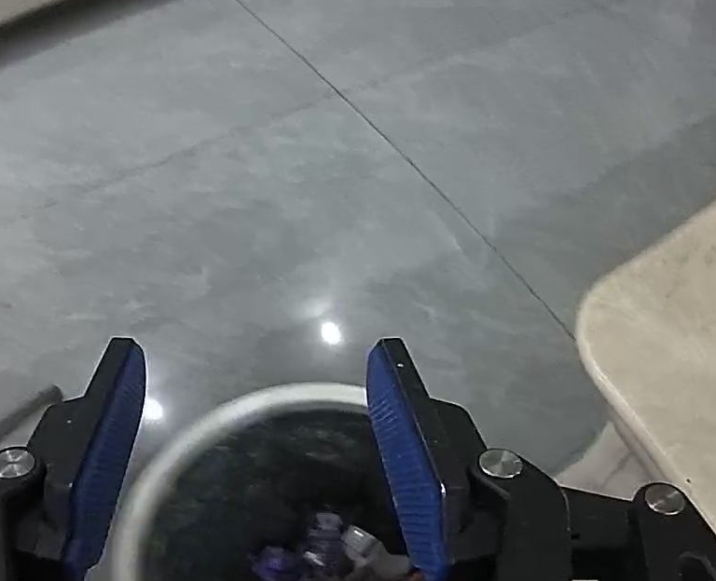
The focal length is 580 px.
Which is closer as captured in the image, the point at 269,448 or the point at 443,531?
the point at 443,531

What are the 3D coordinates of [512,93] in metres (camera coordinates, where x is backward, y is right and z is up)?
(-1.052, 0.312, 0.370)

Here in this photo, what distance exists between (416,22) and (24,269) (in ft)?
3.35

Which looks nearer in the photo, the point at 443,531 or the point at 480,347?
the point at 443,531

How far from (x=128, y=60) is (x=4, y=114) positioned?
34.8cm

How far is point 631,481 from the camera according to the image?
0.844 feet

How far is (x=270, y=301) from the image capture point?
0.78 m

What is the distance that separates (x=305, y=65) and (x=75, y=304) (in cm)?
71.1

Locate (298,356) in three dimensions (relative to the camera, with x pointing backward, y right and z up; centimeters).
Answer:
(-72.3, -7.3, -8.3)

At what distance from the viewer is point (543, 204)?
0.86 metres

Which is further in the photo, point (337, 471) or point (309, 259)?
point (309, 259)

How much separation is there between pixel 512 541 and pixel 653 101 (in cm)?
118.7

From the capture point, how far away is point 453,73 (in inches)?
43.79

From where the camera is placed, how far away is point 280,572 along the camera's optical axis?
44.3 centimetres

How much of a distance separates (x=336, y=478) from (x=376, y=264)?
1.319 ft

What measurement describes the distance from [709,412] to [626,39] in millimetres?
1263

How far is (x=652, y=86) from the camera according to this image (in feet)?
3.46

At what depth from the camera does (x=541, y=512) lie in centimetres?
7.4

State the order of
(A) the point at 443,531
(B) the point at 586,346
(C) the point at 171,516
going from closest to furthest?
(A) the point at 443,531, (B) the point at 586,346, (C) the point at 171,516

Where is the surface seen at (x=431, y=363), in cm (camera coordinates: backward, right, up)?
(-70.5, 9.1, -9.1)

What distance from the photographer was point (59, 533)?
0.216 ft

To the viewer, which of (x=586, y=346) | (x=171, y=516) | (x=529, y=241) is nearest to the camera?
(x=586, y=346)

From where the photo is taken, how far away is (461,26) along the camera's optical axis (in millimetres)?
1244
